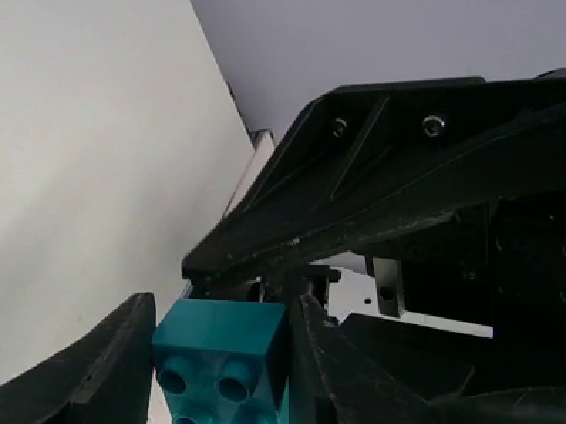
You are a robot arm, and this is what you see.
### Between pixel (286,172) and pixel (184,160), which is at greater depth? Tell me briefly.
Probably pixel (184,160).

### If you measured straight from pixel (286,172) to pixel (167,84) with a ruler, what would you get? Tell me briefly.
Roughly 45.1 cm in a straight line.

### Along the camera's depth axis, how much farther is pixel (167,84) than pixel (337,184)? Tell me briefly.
Pixel (167,84) is 43.1 cm farther back.

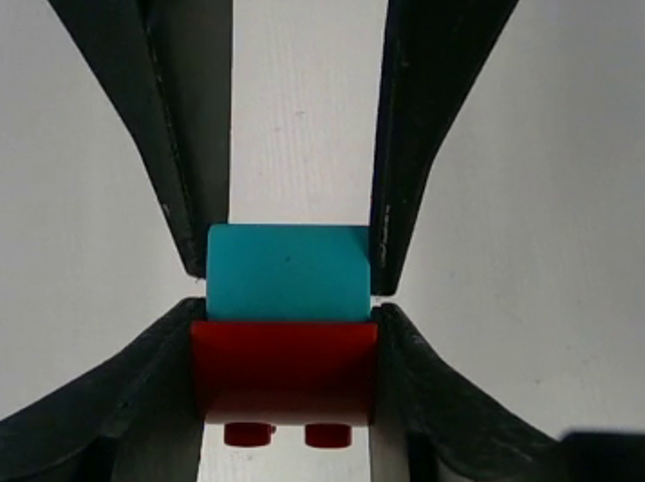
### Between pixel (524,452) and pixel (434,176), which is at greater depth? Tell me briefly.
Probably pixel (434,176).

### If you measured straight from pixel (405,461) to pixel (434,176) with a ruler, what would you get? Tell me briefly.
Roughly 33.1 cm in a straight line.

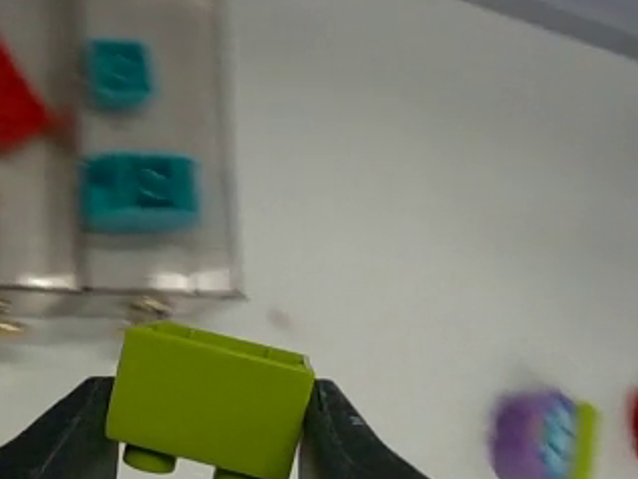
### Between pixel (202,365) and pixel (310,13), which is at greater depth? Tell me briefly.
Probably pixel (310,13).

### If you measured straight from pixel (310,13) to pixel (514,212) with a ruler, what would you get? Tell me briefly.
Roughly 20.0 cm in a straight line.

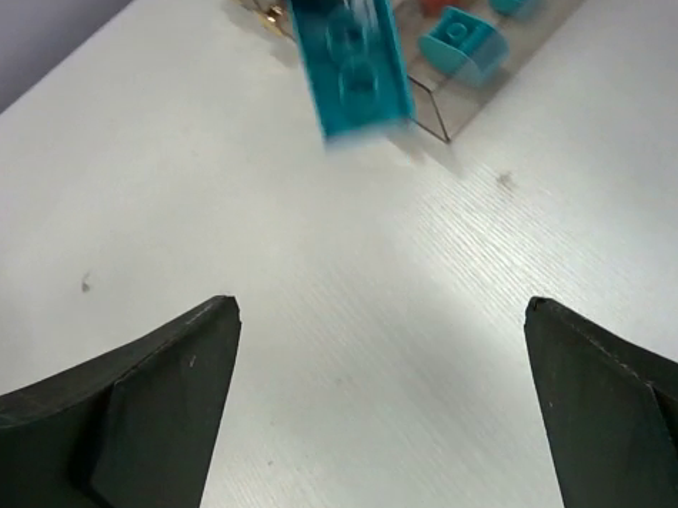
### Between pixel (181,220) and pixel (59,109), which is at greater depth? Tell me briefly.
Probably pixel (59,109).

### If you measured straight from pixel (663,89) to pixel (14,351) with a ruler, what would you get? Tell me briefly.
Roughly 54.9 cm in a straight line.

